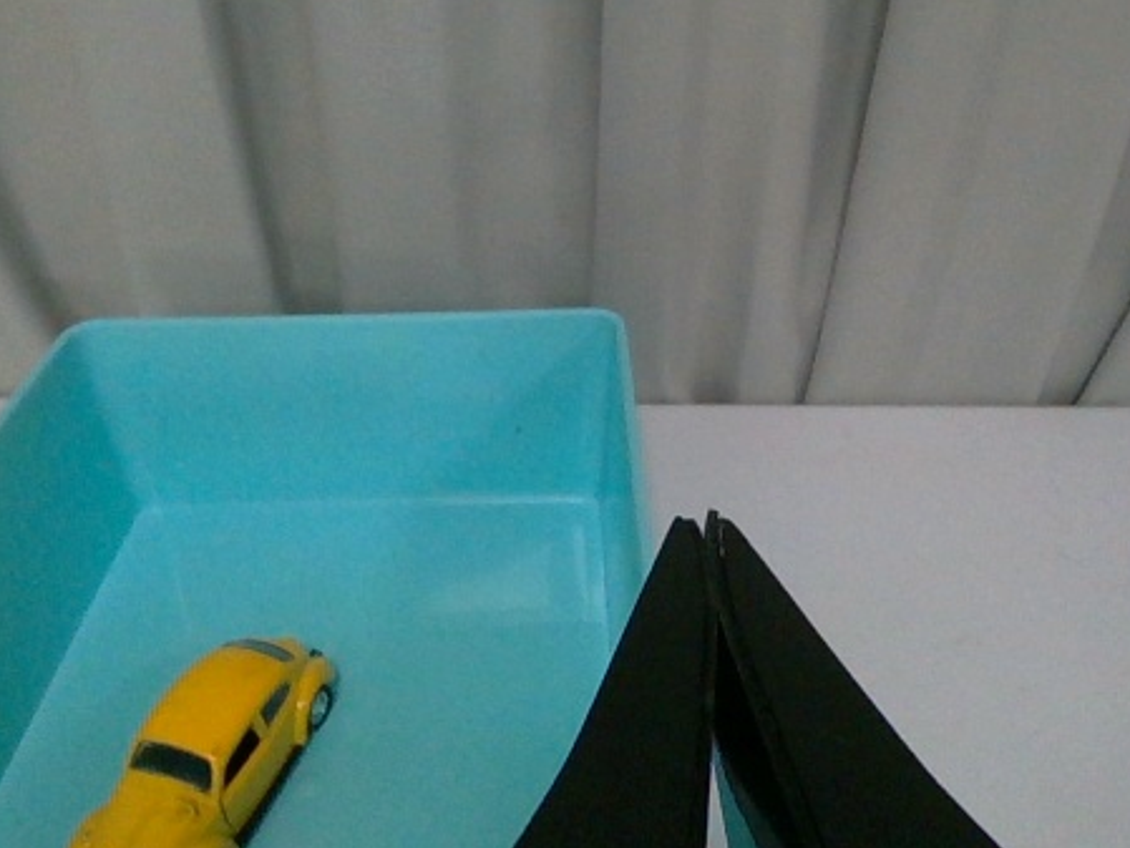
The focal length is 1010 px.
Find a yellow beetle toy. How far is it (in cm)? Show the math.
Location: (205, 803)
Endpoints: (134, 740), (257, 814)
Size in pixels = sqrt((257 - 134)^2 + (814 - 740)^2) = 144 px
Physical size ≈ 4.7 cm
Distance = focal length * physical size / size in pixels = 1010 * 4.7 / 144 = 33.0 cm
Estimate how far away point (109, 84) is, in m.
0.442
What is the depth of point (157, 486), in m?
0.470
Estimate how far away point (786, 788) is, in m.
0.067
